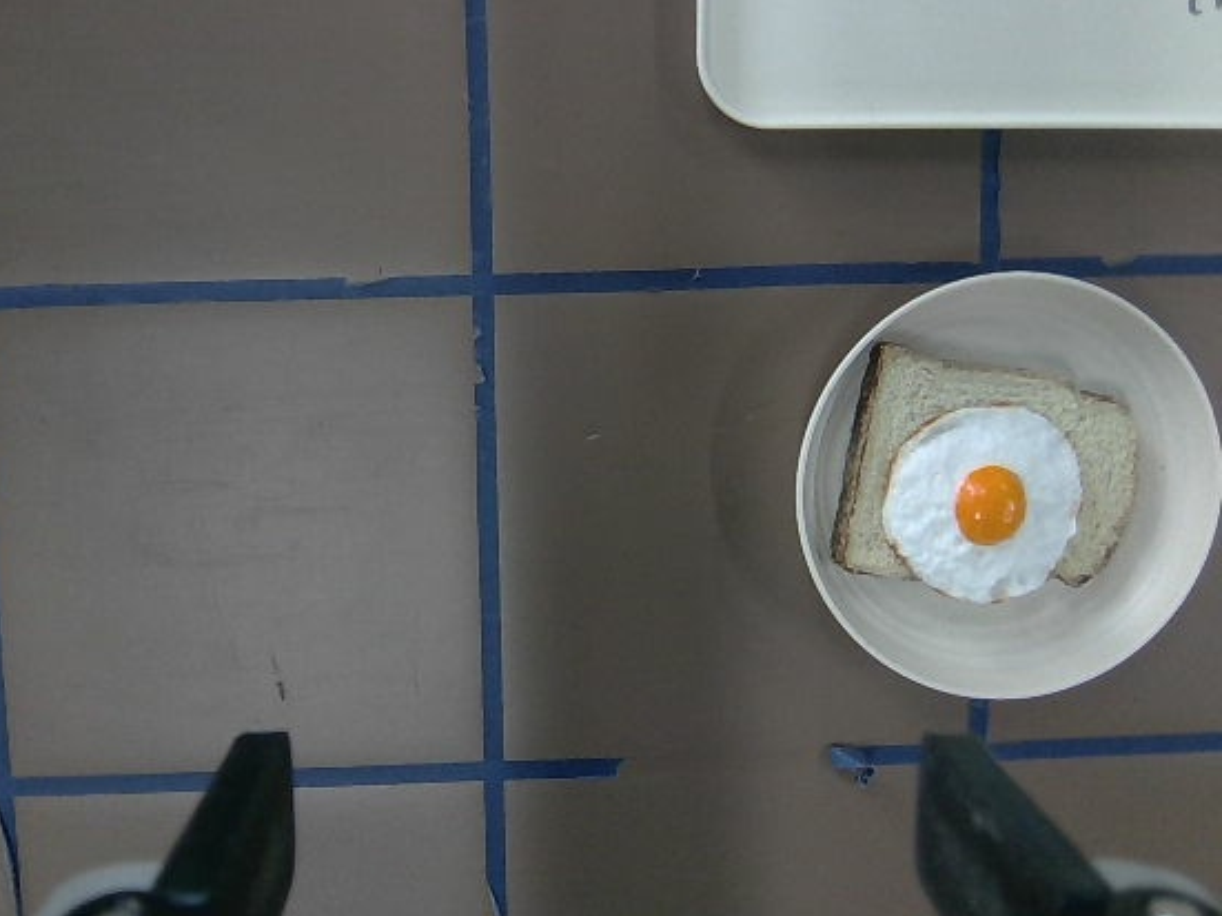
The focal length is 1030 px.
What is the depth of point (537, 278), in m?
0.483
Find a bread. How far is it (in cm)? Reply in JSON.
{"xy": [908, 387], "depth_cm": 47.0}
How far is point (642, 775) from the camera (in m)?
0.507
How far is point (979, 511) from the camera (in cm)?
46.4
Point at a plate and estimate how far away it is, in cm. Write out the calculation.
Position in the image: (1041, 642)
Edges: (1009, 273), (1009, 697)
Size in pixels = 697 - 273 = 424 px
Actual size ≈ 19.9 cm
Depth = focal length × actual size / size in pixels = 1030 × 19.9 / 424 = 48.3 cm
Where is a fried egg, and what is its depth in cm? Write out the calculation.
Position in the image: (983, 484)
Edges: (883, 504), (1078, 504)
Size in pixels = 1078 - 883 = 195 px
Actual size ≈ 9.3 cm
Depth = focal length × actual size / size in pixels = 1030 × 9.3 / 195 = 49.1 cm
